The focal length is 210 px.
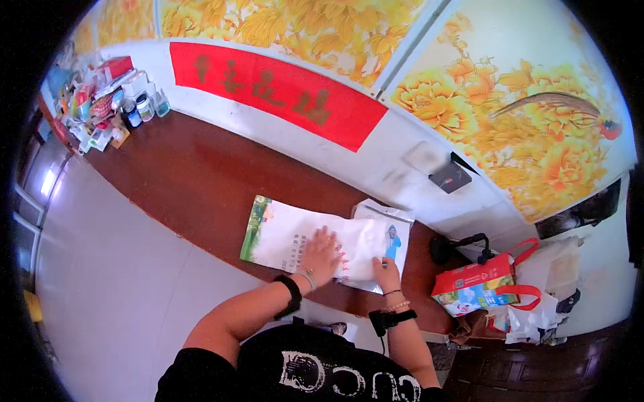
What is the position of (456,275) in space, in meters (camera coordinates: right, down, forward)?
(0.395, 0.186, 0.533)

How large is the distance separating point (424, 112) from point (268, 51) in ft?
1.094

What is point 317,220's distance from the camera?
56.0 centimetres

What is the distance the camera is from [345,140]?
496 mm

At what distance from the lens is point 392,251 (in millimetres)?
580

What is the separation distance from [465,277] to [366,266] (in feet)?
1.025

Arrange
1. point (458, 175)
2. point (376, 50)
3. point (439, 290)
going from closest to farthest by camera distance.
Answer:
point (376, 50) < point (458, 175) < point (439, 290)

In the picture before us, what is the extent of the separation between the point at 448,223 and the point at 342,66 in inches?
23.38

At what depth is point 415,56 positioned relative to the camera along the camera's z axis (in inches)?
9.46

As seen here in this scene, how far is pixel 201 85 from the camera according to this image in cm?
42.8

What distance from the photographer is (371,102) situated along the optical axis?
0.368 m

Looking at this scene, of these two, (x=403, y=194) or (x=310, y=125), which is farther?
(x=403, y=194)

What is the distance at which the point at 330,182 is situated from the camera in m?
0.659

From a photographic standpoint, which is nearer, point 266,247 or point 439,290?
point 266,247

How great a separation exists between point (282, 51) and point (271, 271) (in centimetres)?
50.2

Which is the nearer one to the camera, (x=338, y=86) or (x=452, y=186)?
(x=338, y=86)

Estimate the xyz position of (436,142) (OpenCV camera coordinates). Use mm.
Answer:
(238, -162, 392)

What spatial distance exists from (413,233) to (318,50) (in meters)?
0.647

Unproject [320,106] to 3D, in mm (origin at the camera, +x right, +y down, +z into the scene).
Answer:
(-20, -247, 422)

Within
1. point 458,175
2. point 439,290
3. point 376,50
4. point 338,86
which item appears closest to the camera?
point 376,50

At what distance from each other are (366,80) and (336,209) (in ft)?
1.262

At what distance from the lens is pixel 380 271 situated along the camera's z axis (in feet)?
1.630

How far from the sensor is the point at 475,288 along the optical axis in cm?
45.8
